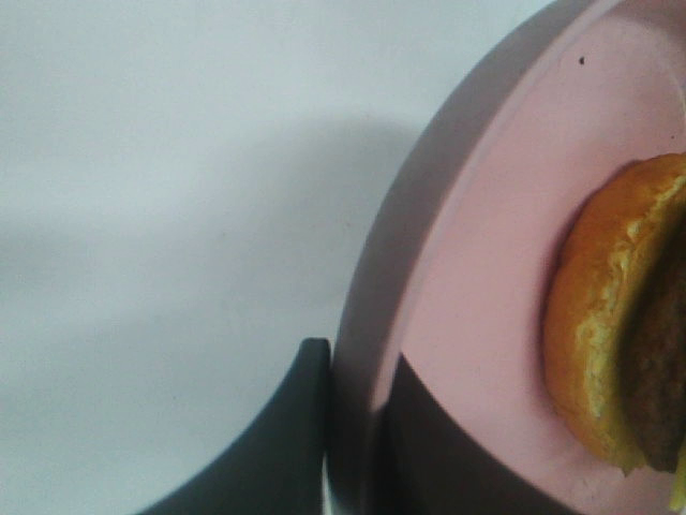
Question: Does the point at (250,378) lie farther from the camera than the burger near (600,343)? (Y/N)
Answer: Y

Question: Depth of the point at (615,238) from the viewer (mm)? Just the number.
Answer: 140

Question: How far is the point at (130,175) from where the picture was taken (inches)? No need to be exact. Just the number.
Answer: 9

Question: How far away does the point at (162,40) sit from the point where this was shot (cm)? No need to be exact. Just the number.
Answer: 22

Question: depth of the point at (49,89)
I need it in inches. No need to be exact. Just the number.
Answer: 8

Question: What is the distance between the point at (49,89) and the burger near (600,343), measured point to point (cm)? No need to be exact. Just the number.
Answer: 20

